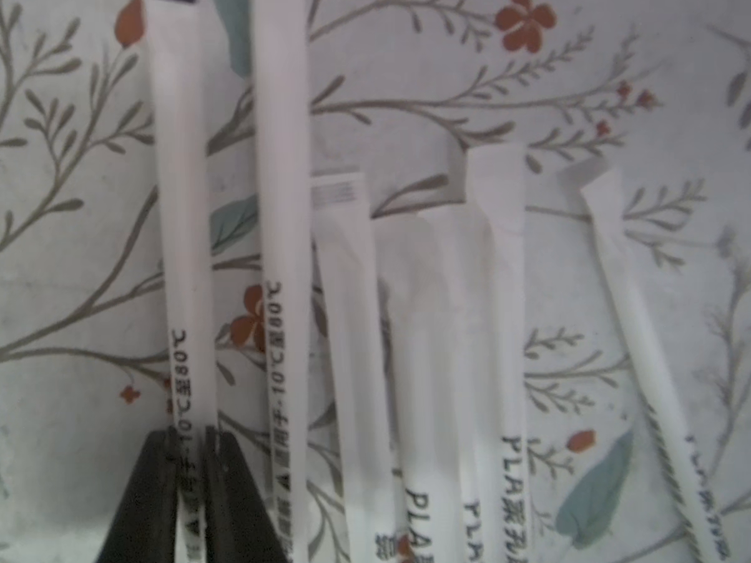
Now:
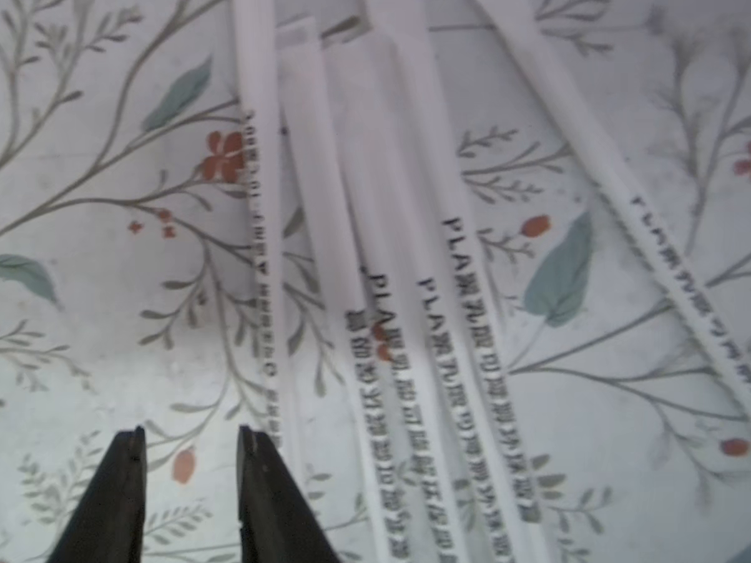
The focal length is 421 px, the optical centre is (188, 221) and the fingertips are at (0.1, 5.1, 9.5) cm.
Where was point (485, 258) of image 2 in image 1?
[529, 473]
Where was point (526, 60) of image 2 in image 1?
[612, 266]
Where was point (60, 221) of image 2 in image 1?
[23, 375]
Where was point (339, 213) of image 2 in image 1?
[377, 414]
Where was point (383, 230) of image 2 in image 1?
[433, 440]
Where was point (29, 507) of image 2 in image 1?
out of view
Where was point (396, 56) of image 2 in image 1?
[488, 240]
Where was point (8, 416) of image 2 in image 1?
out of view
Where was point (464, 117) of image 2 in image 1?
[535, 313]
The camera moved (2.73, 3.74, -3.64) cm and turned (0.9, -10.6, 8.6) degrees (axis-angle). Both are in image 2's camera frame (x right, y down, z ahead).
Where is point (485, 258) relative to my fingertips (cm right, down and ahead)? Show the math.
Match in image 1: (529, 473)
Lens distortion: small
With the camera's turn undone = (529, 473) rotated by (-0.9, 10.6, -8.6) degrees = (734, 464)
Parallax in x = 734 - 485 = 249 px
Pixels from centre = 734 - 188 = 546 px
Depth = (focal length × move right - pixels from centre × move ahead) / parallax = (421 × 2.73 - 546 × (-3.64)) / 249 = (1149.33 - (-1987.44)) / 249 = 3136.77 / 249 = 12.6 cm
Right of the camera = (x - centre x) × depth / focal length = (485 - 188) × 12.6 / 421 = 8.9 cm
Down from the camera = (y - centre y) × depth / focal length = (258 - 221) × 12.6 / 421 = 1.1 cm
From the fingertips = (right, down, depth) - fingertips = (8.9, 1.1, 12.6) - (0.1, 5.1, 9.5) = (8.8, -4.0, 3.1) cm
Is that point where the fingertips would close? no
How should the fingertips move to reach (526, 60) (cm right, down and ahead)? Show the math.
Match in image 1: (612, 266)
Lens distortion: small
With the camera's turn undone = (612, 266) rotated by (-0.9, 10.6, -8.6) degrees = (811, 198)
Parallax in x = 811 - 526 = 285 px
Pixels from centre = 811 - 188 = 623 px
Depth = (focal length × move right - pixels from centre × move ahead) / parallax = (421 × 2.73 - 623 × (-3.64)) / 285 = (1149.33 - (-2267.72)) / 285 = 3417.05 / 285 = 12.0 cm
Right of the camera ≈ 9.7 cm
Down from the camera ≈ -4.3 cm
From the fingertips = (right, down, depth) - fingertips = (9.7, -4.3, 12.0) - (0.1, 5.1, 9.5) = (9.6, -9.4, 2.5) cm
Is that point where the fingertips would close? no
